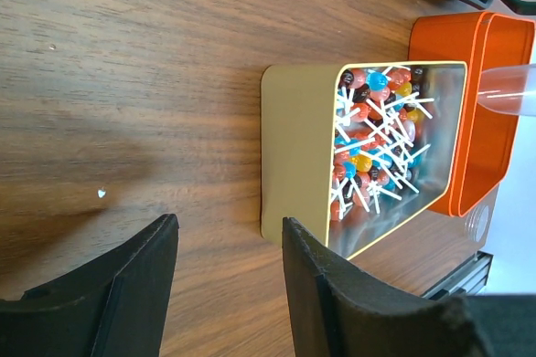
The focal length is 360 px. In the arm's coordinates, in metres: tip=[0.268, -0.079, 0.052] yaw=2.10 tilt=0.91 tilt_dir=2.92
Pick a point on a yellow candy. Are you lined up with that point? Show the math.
Yellow candy: pixel (404, 90)
Spot straight below the gripper: (174, 198)
Gap right in the image ~ 0.218 m
Gap up in the image ~ 0.050 m
Image right, in the arm's axes = (cos(yaw), sin(yaw)) = (cos(2.10), sin(2.10)) = (-0.505, 0.863)
Image up, in the arm's axes = (-sin(yaw), cos(yaw)) = (-0.863, -0.505)
Move = gap right * image right + gap up * image up = 0.218 * (-0.505, 0.863) + 0.050 * (-0.863, -0.505) = (-0.153, 0.163) m
Goal = tip + move = (0.268, -0.079) + (-0.153, 0.163) = (0.115, 0.084) m
Length of the move = sqrt((-0.153)**2 + 0.163**2) = 0.224 m
Lined up (within 0.02 m)? 0.224 >= 0.02, so no
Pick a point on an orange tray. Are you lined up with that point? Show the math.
Orange tray: pixel (484, 138)
Spot straight below the gripper: (174, 198)
Gap right in the image ~ 0.433 m
Gap up in the image ~ -0.011 m (measured parallel to the ground, though from here the point appears above the landing spot)
Image right, in the arm's axes = (cos(yaw), sin(yaw)) = (cos(2.10), sin(2.10)) = (-0.505, 0.863)
Image up, in the arm's axes = (-sin(yaw), cos(yaw)) = (-0.863, -0.505)
Move = gap right * image right + gap up * image up = 0.433 * (-0.505, 0.863) + (-0.011) * (-0.863, -0.505) = (-0.209, 0.379) m
Goal = tip + move = (0.268, -0.079) + (-0.209, 0.379) = (0.059, 0.300) m
Length of the move = sqrt((-0.209)**2 + 0.379**2) = 0.433 m
Lined up (within 0.02 m)? 0.433 >= 0.02, so no
